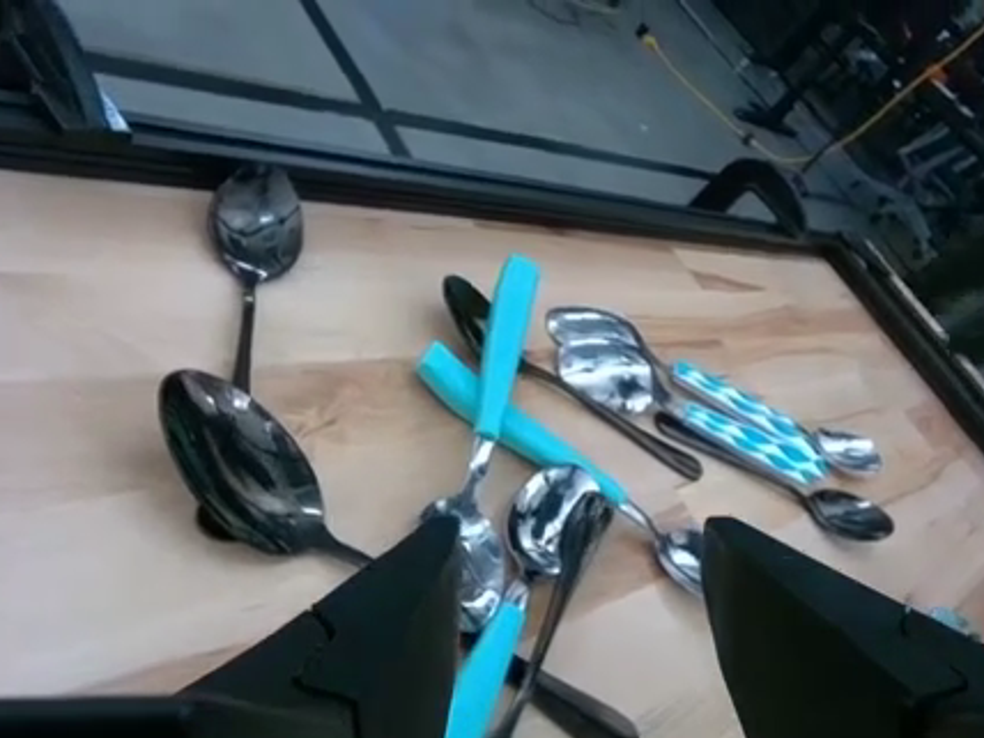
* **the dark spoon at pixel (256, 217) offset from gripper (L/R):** 0.115 m left
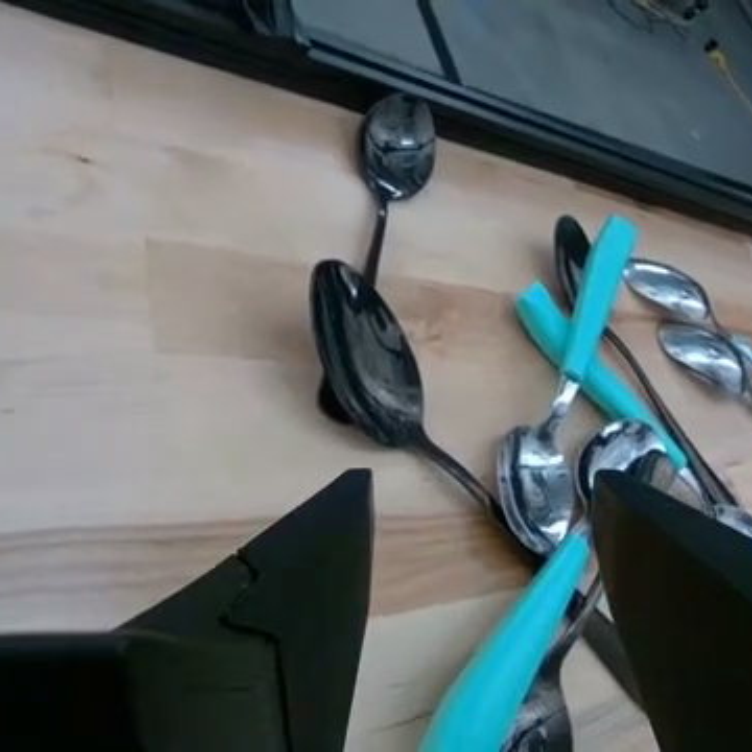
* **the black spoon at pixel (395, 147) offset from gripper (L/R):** 0.022 m left
